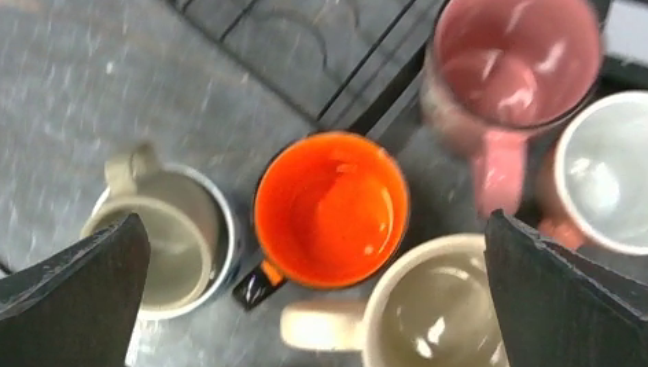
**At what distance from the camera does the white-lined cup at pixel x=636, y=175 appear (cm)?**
Approx. 35.7 cm

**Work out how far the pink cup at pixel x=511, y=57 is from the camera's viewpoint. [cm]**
Approx. 40.4 cm

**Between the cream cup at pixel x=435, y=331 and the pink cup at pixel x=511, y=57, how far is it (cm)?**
Approx. 20.4 cm

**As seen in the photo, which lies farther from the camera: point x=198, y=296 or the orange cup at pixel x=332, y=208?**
The orange cup at pixel x=332, y=208

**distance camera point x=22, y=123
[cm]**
Approx. 44.6 cm

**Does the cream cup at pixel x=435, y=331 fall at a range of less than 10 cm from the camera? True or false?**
False

